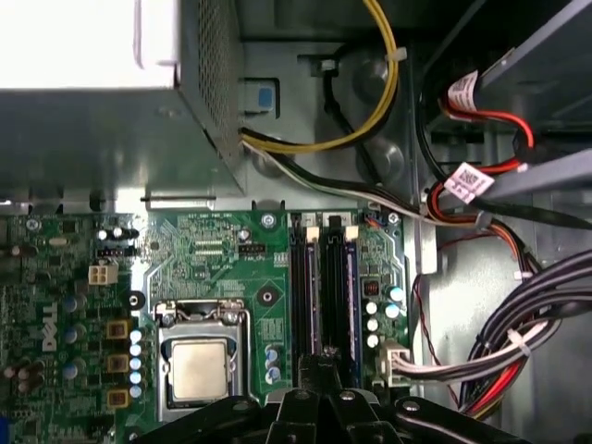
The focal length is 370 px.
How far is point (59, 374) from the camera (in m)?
0.20
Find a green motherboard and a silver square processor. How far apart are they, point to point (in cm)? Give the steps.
Green motherboard: at (112, 298), depth: about 20.5 cm
Silver square processor: at (198, 376), depth: about 19.9 cm
Offset across the image: about 6.5 cm
Depth offset = 20.5 - 19.9 = 0.6 cm
Straight-line distance = sqrt(offset across the image^2 + depth offset^2) = sqrt(6.5^2 + 0.6^2) = 6.5 cm
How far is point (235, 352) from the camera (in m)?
0.20
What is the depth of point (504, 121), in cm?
15.0
